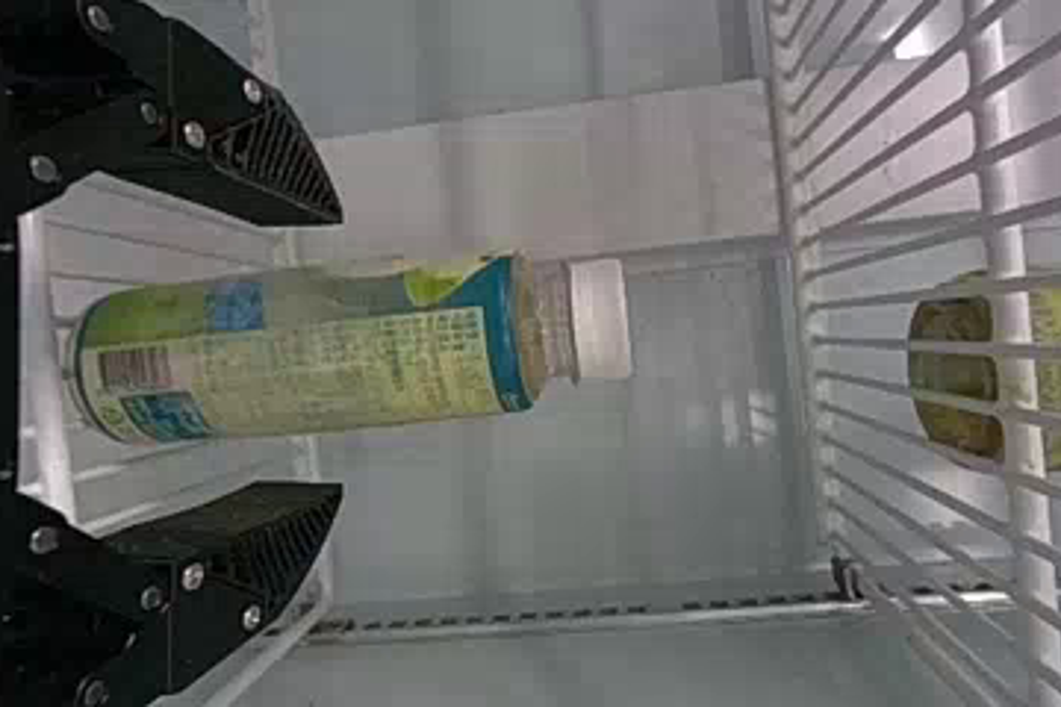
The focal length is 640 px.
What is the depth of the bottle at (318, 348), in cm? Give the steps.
Physical size ≈ 17.7 cm
Edges: (73, 369), (625, 323)
Size in pixels = √((625 − 73)² + (369 − 323)²) = 554 px
Depth = focal length × physical size / size in pixels = 640 × 17.7 / 554 = 20.4 cm
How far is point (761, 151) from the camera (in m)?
0.34
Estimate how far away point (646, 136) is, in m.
0.34
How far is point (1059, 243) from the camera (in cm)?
34.6
